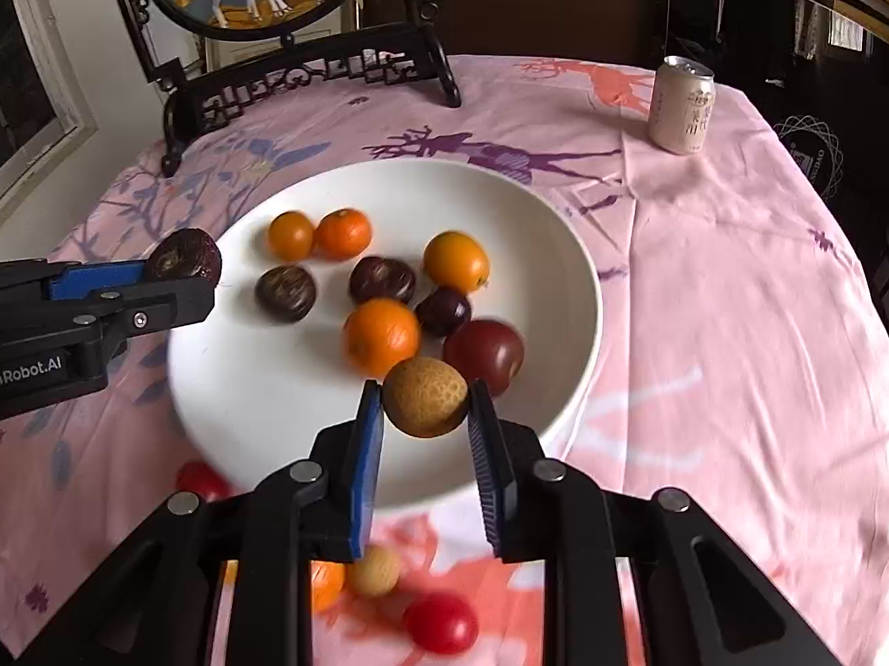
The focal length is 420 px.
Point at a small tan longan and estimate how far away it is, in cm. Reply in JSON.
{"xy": [426, 396], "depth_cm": 10.9}
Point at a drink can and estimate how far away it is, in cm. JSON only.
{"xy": [682, 105], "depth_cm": 30.9}
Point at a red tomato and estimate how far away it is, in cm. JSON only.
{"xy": [441, 623], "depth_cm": 12.2}
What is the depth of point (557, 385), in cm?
18.4
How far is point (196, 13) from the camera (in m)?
0.363
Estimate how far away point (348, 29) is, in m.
1.036
